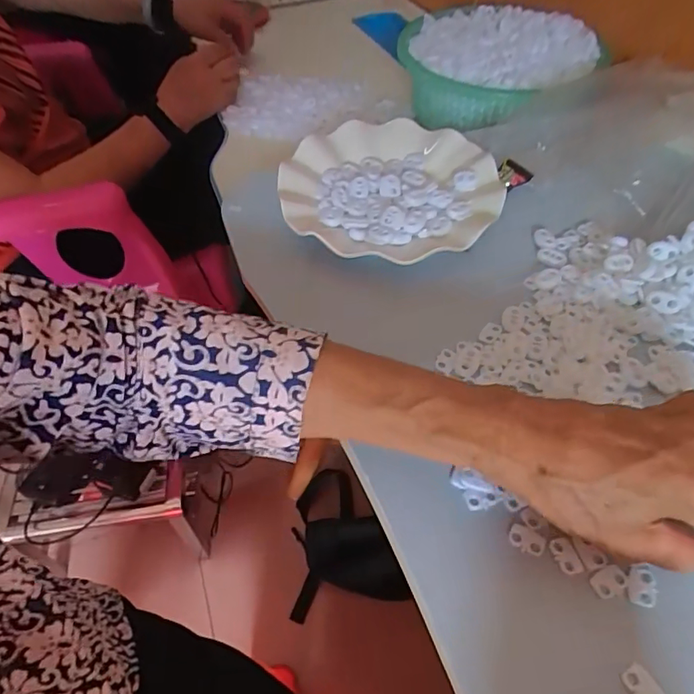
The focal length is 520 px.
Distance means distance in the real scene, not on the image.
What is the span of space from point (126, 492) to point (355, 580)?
16.23 inches

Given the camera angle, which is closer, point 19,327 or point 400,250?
point 19,327

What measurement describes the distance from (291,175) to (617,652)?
394mm

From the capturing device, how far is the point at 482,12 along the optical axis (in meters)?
0.634

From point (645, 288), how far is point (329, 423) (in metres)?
0.251

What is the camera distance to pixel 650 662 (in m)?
0.236

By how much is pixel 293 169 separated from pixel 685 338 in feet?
1.080

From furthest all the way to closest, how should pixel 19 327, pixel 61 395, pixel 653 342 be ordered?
1. pixel 653 342
2. pixel 61 395
3. pixel 19 327

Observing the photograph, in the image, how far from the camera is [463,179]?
1.456ft

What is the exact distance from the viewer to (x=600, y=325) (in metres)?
0.358

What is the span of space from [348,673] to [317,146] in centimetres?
83.8

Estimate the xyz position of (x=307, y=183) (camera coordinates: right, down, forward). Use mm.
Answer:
(-34, -141, 447)

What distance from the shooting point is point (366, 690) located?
2.828 feet

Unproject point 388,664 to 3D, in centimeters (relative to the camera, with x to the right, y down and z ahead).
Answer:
(7.0, 53.1, 87.1)

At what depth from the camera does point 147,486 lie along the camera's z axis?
0.838 meters

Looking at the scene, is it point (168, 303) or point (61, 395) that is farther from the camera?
point (168, 303)

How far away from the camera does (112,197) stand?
2.161ft

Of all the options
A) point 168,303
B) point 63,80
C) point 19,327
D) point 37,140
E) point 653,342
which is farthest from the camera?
point 63,80

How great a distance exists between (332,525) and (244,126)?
682 millimetres

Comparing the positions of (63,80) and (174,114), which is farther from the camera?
(63,80)

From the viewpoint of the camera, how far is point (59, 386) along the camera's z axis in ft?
0.789

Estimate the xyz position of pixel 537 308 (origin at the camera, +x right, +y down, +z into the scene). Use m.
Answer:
(0.136, -0.028, 0.372)

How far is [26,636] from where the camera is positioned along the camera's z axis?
243mm
